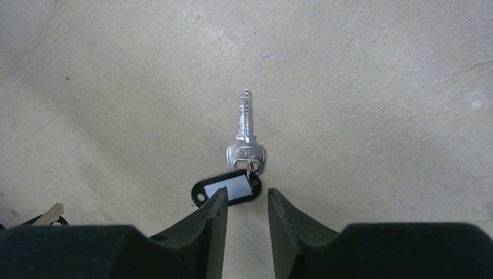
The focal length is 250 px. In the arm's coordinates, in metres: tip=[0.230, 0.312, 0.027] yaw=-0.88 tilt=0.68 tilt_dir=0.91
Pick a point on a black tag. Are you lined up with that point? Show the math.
Black tag: at (243, 188)
Where the gripper would land if lowered straight down: (251, 180)
Gap right in the image ≈ -0.005 m
Gap up in the image ≈ -0.006 m
Image right, in the arm's axes = (cos(yaw), sin(yaw)) = (cos(-0.88), sin(-0.88)) = (0.637, -0.771)
Image up, in the arm's axes = (-sin(yaw), cos(yaw)) = (0.771, 0.637)
Move = gap right * image right + gap up * image up = -0.005 * (0.637, -0.771) + (-0.006) * (0.771, 0.637) = (-0.008, 0.000) m
Target = tip + move = (0.230, 0.312) + (-0.008, 0.000) = (0.222, 0.312) m
Length of the move = sqrt((-0.008)^2 + 0.000^2) = 0.008 m
Lined up (within 0.02 m)? 0.008 < 0.02, so yes
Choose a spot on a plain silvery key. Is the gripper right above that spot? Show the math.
Plain silvery key: at (245, 151)
Where the gripper would land if lowered straight down: (251, 180)
Gap right in the image ≈ -0.004 m
Gap up in the image ≈ 0.019 m
Image right, in the arm's axes = (cos(yaw), sin(yaw)) = (cos(-0.88), sin(-0.88)) = (0.637, -0.771)
Image up, in the arm's axes = (-sin(yaw), cos(yaw)) = (0.771, 0.637)
Move = gap right * image right + gap up * image up = -0.004 * (0.637, -0.771) + 0.019 * (0.771, 0.637) = (0.012, 0.015) m
Target = tip + move = (0.230, 0.312) + (0.012, 0.015) = (0.242, 0.327) m
Length of the move = sqrt(0.012^2 + 0.015^2) = 0.019 m
Lined up (within 0.02 m)? 0.019 < 0.02, so yes
